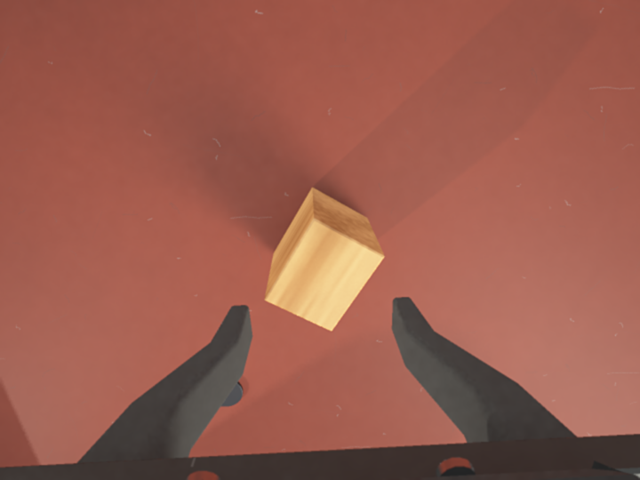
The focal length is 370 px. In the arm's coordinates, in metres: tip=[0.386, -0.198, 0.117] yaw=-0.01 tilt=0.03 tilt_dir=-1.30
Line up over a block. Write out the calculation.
Block: pixel (323, 260)
Going straight down, the gripper lands at: (319, 284)
Error right in the picture ≈ 0.002 m
Error up in the picture ≈ 0.008 m
Picture right, in the arm's axes = (cos(yaw), sin(yaw)) = (cos(-0.01), sin(-0.01)) = (1.000, -0.010)
Picture up, in the arm's axes = (-sin(yaw), cos(yaw)) = (0.010, 1.000)
Move = error right * picture right + error up * picture up = 0.002 * (1.000, -0.010) + 0.008 * (0.010, 1.000) = (0.002, 0.008) m
Goal = tip + move = (0.386, -0.198) + (0.002, 0.008) = (0.388, -0.190) m
Length of the move = sqrt(0.002^2 + 0.008^2) = 0.008 m
Lined up before the move (within 0.02 m)? 0.008 < 0.02, so yes
